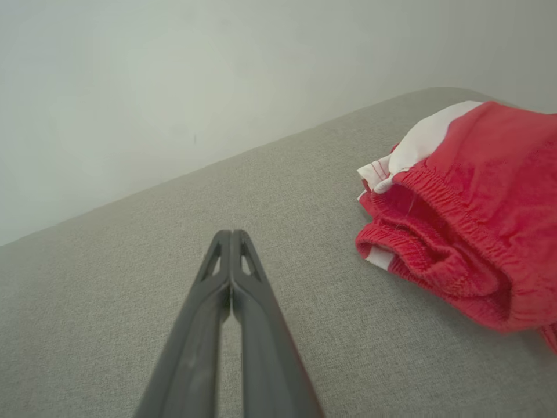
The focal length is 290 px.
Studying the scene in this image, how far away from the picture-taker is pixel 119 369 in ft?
0.677

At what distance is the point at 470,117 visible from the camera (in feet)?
0.716

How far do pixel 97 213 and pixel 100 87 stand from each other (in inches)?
9.63

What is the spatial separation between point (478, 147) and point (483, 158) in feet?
0.039

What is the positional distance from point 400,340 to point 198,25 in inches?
20.63

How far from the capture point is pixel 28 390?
0.684ft

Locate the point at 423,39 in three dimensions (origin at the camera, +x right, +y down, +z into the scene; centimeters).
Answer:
(26.4, -31.1, 54.1)

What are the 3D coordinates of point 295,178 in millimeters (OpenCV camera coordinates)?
(19, -35, 333)

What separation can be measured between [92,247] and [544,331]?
16.51 inches

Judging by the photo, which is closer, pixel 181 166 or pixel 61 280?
pixel 61 280

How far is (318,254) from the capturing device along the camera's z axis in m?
0.239

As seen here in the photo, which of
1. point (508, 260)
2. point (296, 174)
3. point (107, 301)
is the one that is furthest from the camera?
point (296, 174)

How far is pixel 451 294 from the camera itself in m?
0.166

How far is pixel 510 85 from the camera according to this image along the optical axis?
0.622 m

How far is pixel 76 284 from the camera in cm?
28.8

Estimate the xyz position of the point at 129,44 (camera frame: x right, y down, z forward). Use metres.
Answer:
(-0.256, -0.286, 0.452)

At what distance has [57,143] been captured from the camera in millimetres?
516

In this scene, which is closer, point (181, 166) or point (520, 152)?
point (520, 152)

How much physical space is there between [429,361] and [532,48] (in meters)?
0.712

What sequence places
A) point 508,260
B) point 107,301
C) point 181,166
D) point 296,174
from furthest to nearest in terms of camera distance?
point 181,166 → point 296,174 → point 107,301 → point 508,260

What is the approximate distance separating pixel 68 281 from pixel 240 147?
1.322 ft

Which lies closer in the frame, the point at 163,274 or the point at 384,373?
the point at 384,373

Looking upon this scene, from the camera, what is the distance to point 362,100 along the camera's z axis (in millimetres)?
586
